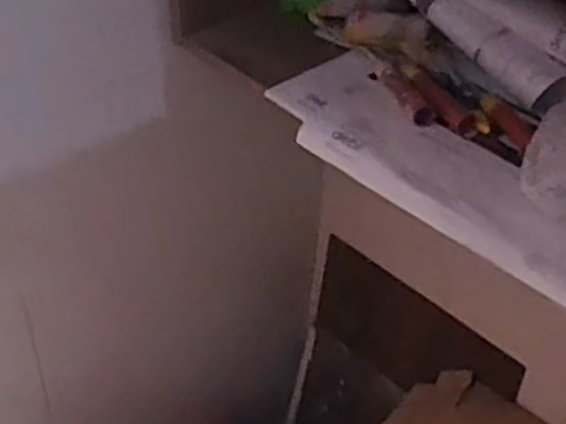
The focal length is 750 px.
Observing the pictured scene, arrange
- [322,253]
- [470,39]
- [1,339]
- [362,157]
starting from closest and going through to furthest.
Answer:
[362,157] → [470,39] → [1,339] → [322,253]

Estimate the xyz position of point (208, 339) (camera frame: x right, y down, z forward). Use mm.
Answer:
(-152, 262, 1552)

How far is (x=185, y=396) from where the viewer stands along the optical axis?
1.54 meters

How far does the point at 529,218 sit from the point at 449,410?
0.71 metres

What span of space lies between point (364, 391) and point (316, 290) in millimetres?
251

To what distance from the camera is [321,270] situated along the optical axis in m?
1.61

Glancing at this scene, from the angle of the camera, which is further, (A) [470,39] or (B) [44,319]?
(B) [44,319]

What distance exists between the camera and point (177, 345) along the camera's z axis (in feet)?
4.92

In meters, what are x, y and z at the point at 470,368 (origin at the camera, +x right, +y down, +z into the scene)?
(0.344, 0.287, 1.372)

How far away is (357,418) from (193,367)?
405 mm

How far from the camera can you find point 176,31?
3.196 ft

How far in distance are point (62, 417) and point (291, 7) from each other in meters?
0.78

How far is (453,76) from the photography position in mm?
913

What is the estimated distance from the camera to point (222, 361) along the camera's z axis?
1586mm

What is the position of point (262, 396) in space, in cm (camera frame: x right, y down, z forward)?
(-4.5, 40.8, 167.6)

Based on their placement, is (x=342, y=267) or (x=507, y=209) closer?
(x=507, y=209)

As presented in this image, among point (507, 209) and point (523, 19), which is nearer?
point (507, 209)

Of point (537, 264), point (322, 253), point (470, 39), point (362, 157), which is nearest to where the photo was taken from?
point (537, 264)

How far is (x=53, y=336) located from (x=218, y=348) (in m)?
0.48

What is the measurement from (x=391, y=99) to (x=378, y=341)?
0.87 m

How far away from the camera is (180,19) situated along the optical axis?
96.6 centimetres

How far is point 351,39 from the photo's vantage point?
0.96 meters

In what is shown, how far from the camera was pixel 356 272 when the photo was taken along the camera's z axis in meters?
1.60
